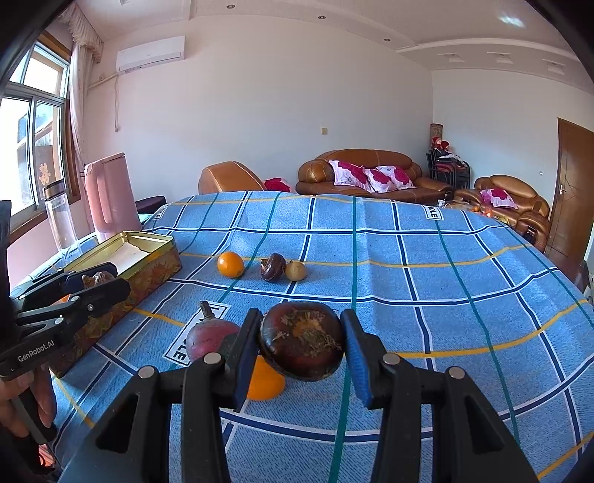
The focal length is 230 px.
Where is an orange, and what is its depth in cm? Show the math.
Position in the image: (229, 263)
Edge pixels: (230, 251), (230, 277)
Size in pixels = 277 − 251 = 26 px
Physical size ≈ 3.6 cm
Depth = focal length × physical size ÷ size in pixels = 230 × 3.6 ÷ 26 = 31.8 cm
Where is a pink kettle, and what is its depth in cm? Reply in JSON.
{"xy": [114, 213], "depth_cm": 40.8}
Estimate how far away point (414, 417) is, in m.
0.046
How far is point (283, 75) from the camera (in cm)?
213.4
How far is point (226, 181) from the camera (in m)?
1.335
